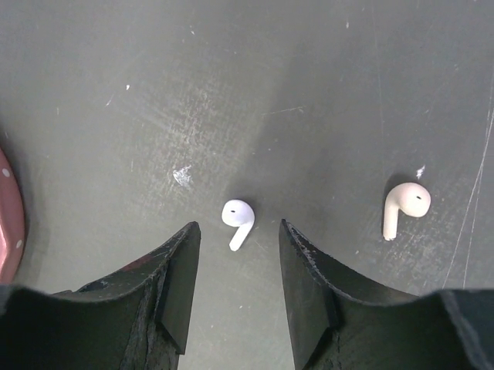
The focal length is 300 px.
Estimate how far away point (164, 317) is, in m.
0.080
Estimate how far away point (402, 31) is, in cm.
13.5
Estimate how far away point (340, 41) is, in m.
0.143
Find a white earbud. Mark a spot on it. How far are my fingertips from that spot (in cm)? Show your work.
Where the fingertips would meet: pixel (239, 228), depth: about 14.9 cm
White earbud: pixel (411, 198), depth: about 13.9 cm
Forward = object depth - fingertip depth = 13.9 - 14.9 = -1.0 cm
Right of the fingertips: about 7.9 cm
Down from the fingertips: about -1.5 cm
Straight-line distance = sqrt(forward^2 + right^2 + down^2) = sqrt((-1.0)^2 + 7.9^2 + (-1.5)^2) = 8.1 cm
